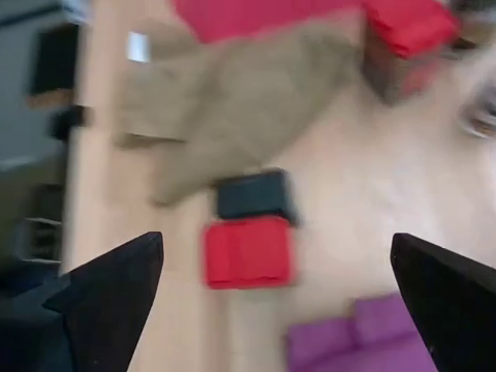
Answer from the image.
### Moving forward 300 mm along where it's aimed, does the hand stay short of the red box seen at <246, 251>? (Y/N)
N

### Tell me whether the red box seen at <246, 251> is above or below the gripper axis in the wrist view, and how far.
68 mm down

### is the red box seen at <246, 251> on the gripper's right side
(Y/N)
N

